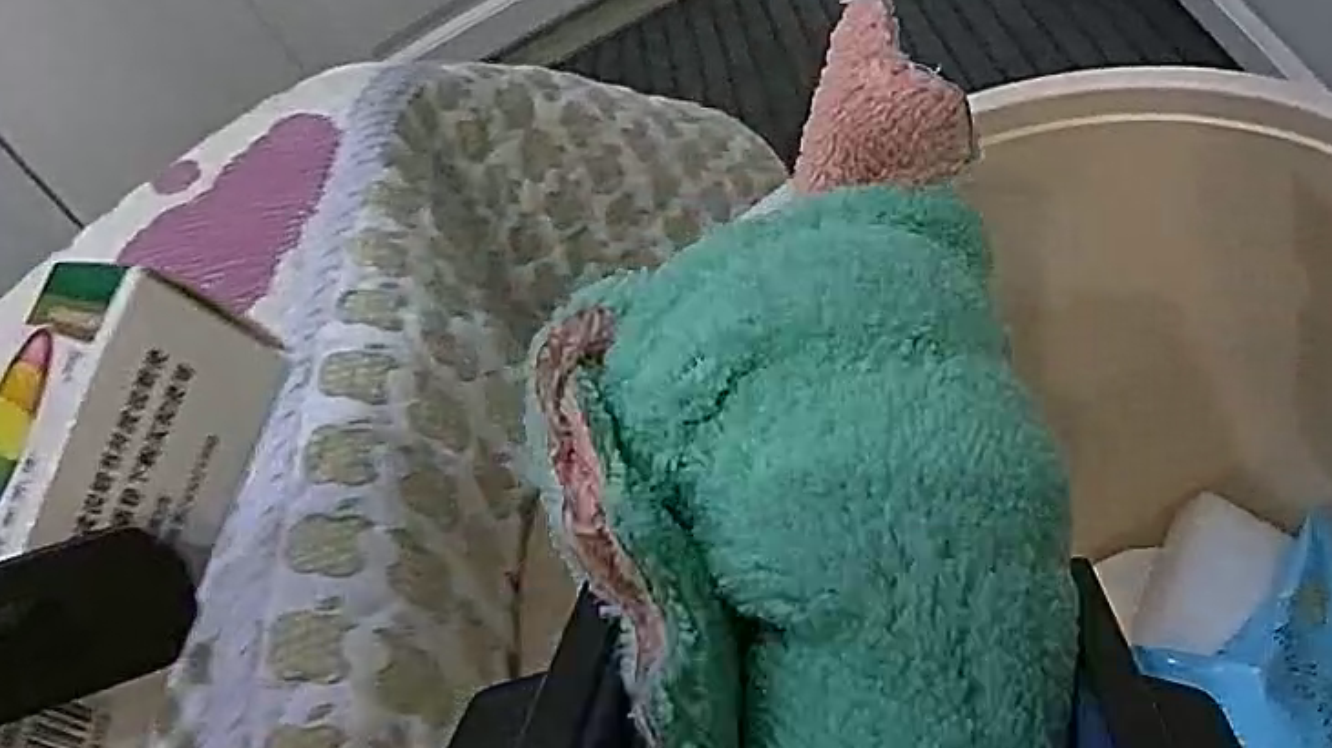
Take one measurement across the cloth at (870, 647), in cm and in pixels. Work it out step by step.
True size: about 4.0 cm
Edge pixels: (622, 644), (1073, 650)
Size in the image = sqrt((1073 - 622)^2 + (650 - 644)^2) = 451 px
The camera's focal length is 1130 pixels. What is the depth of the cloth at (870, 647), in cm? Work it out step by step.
Depth = focal length * true size / size in the image = 1130 * 4.0 / 451 = 10.0 cm
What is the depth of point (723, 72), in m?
1.242
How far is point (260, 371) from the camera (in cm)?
14.1
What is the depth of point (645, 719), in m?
0.092
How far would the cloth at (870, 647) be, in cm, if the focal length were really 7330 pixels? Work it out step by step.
Depth = focal length * true size / size in the image = 7330 * 4.0 / 451 = 65.0 cm
